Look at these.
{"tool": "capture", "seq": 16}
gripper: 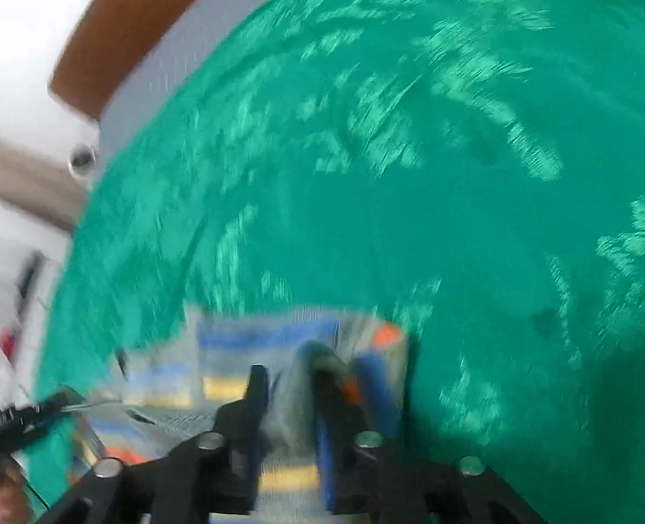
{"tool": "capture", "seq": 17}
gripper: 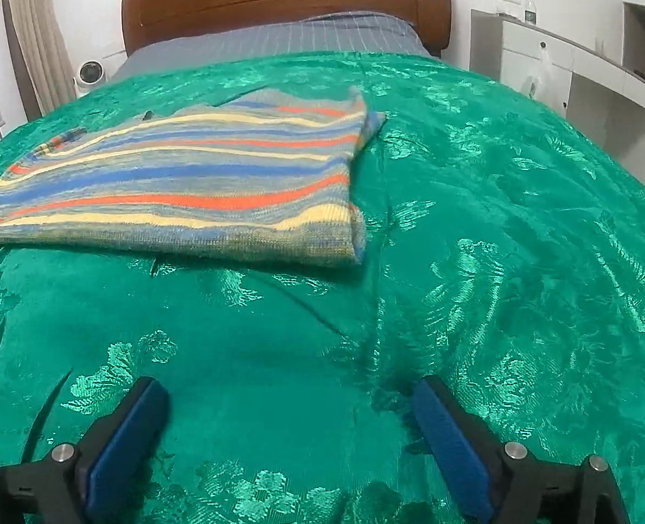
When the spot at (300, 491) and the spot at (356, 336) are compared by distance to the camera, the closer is the spot at (300, 491).
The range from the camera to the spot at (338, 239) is 0.120 meters.
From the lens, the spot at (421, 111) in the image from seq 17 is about 0.315 meters away.
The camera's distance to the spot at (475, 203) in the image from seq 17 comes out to 0.170 meters.
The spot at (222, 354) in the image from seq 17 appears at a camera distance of 0.099 meters.
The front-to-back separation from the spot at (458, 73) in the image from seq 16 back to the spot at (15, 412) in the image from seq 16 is 0.030 meters.
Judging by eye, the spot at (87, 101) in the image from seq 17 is 0.718 meters from the camera.
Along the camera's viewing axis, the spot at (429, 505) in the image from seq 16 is 0.062 meters out.
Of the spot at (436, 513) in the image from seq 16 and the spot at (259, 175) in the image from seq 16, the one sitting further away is the spot at (259, 175) in the image from seq 16.
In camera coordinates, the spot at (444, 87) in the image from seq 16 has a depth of 0.163 meters.
